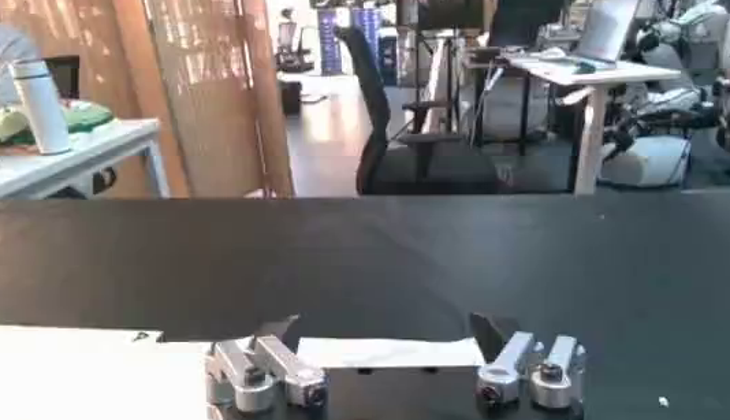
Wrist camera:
The vector from the spot at pixel (x=15, y=360) to the white T-shirt @ (x=377, y=353) has a length of 29 centimeters.
Of the spot at pixel (x=141, y=7) and the white T-shirt @ (x=377, y=353), the one in front from the camera's view is the white T-shirt @ (x=377, y=353).
Between the spot at pixel (x=394, y=272) and the spot at pixel (x=494, y=134), the more distant from the lens is the spot at pixel (x=494, y=134).
Behind the spot at pixel (x=391, y=345), at a greater camera distance, sits the spot at pixel (x=364, y=188), by 136 centimeters.
